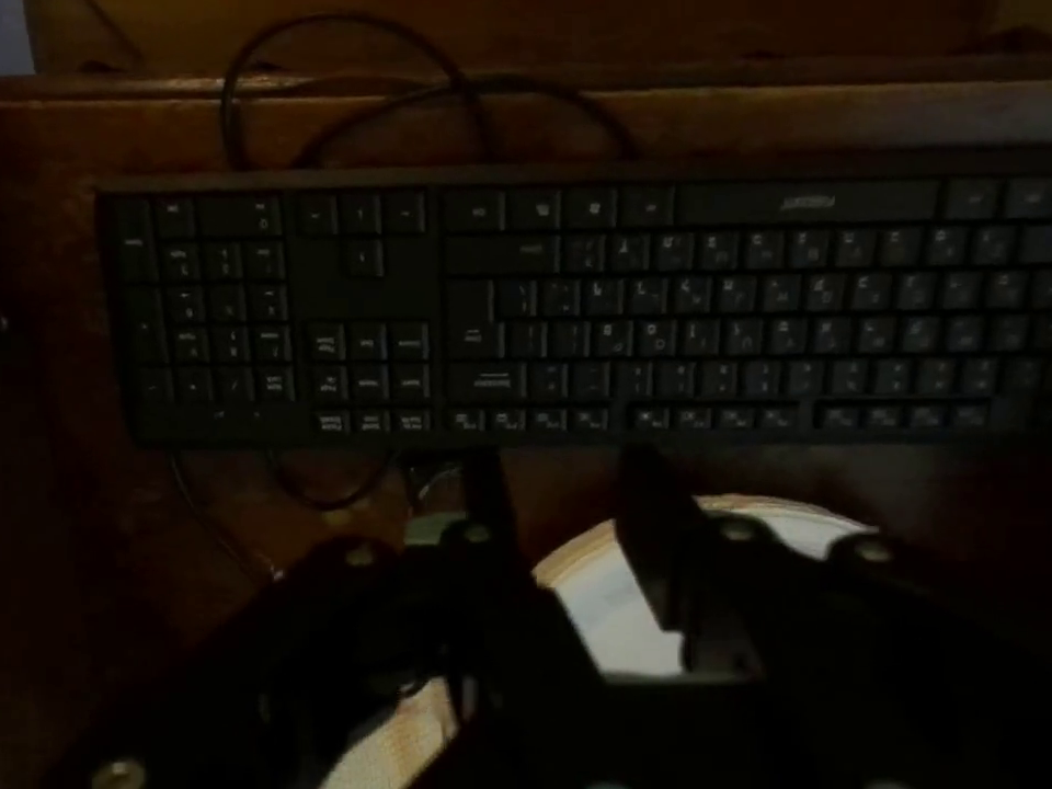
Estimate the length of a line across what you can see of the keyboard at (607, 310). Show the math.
True span ≈ 12.5 cm
Endpoints: (605, 165), (609, 442)
Span in pixels = √((609 − 605)² + (442 − 165)²) = 277 px
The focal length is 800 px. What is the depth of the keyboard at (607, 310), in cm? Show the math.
Depth = focal length × true span / span in pixels = 800 × 12.5 / 277 = 36.1 cm
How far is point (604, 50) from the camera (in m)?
1.091
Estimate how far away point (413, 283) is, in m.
0.357
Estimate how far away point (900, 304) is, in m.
0.347
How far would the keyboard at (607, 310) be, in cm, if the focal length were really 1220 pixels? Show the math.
Depth = focal length × true span / span in pixels = 1220 × 12.5 / 277 = 55.1 cm
